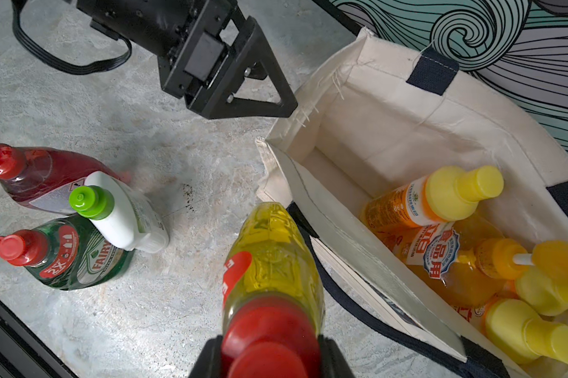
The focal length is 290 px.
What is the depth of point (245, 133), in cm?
50.2
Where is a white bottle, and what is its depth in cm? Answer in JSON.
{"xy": [106, 201], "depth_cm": 28.3}
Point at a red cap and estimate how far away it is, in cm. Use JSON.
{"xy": [1, 160], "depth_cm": 26.2}
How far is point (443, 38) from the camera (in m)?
0.503
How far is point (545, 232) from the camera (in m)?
0.293
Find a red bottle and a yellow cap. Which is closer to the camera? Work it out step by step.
Red bottle: pixel (38, 174), depth ≈ 29.7 cm
Yellow cap: pixel (554, 340), depth ≈ 23.5 cm
Comparison: 23.5 < 29.7
Closer to the camera: yellow cap
